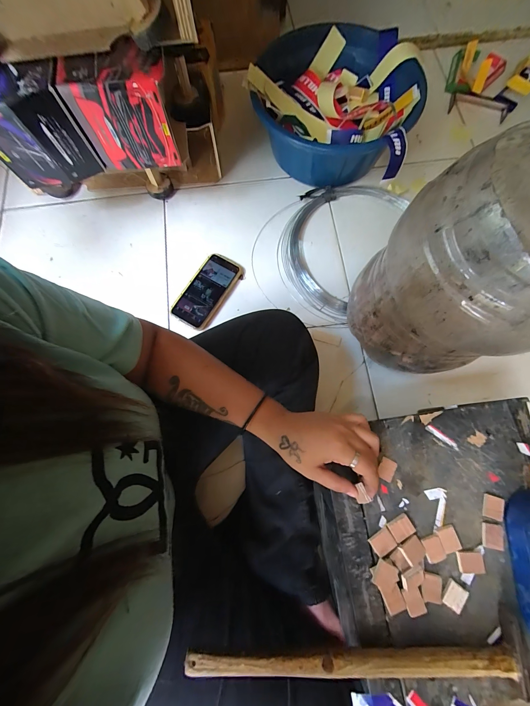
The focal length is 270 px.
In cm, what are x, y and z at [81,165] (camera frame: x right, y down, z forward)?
(-32.6, -33.4, 47.9)

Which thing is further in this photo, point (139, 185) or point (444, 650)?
point (139, 185)

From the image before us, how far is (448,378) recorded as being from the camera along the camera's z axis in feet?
1.789

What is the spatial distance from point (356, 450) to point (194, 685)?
0.325 meters

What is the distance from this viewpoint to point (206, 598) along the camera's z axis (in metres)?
0.352

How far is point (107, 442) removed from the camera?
207 millimetres

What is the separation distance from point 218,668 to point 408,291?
445 millimetres

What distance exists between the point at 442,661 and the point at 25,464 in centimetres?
40.4

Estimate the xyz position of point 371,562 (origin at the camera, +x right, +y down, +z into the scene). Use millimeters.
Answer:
(117, 230, 295)

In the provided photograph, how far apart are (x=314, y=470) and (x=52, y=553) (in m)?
0.223

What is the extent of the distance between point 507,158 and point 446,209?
6.57 inches

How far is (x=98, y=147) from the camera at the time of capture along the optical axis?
0.463 m

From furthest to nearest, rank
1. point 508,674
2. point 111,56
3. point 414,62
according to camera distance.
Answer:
point 414,62, point 111,56, point 508,674

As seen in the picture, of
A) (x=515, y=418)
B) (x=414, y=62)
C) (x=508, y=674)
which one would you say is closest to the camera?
(x=508, y=674)

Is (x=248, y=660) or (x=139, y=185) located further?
(x=139, y=185)

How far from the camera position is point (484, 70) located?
660mm

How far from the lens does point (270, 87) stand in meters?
0.545

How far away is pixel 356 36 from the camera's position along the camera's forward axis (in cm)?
59.0

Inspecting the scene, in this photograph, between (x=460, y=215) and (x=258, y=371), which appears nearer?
(x=460, y=215)

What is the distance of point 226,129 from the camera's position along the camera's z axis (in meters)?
0.683

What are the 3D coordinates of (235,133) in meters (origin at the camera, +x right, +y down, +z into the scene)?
(-0.076, -0.572, 0.700)

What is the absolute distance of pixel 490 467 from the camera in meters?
0.319

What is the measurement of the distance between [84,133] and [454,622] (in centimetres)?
82.2
